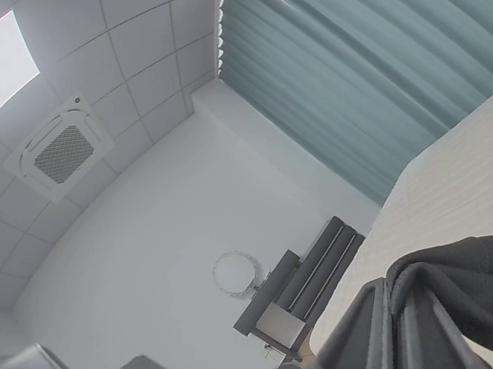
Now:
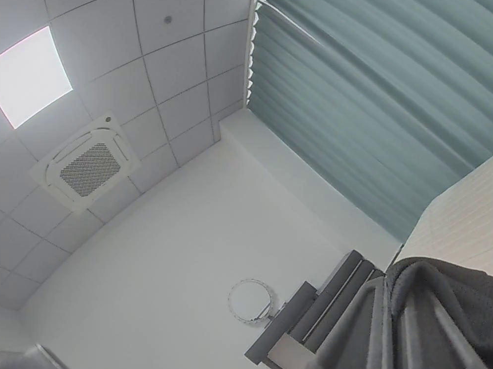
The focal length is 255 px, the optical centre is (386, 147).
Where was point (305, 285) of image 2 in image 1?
[288, 253]
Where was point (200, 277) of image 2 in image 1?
[183, 254]
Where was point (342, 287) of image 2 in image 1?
[325, 254]
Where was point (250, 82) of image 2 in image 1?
[221, 51]
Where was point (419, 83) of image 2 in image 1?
[393, 44]
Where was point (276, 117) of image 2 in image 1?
[249, 86]
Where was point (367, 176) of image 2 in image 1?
[344, 141]
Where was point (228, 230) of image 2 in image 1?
[207, 204]
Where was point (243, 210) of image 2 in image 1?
[221, 183]
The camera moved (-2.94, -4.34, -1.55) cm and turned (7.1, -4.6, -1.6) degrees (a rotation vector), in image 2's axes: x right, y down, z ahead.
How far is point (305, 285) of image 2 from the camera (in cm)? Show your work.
In image 1: (288, 253)
Lens distortion: too large to triangulate
Estimated depth ~ 244.4 cm
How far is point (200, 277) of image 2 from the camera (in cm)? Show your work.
In image 1: (183, 254)
Lens distortion: too large to triangulate
Estimated depth ~ 230.9 cm
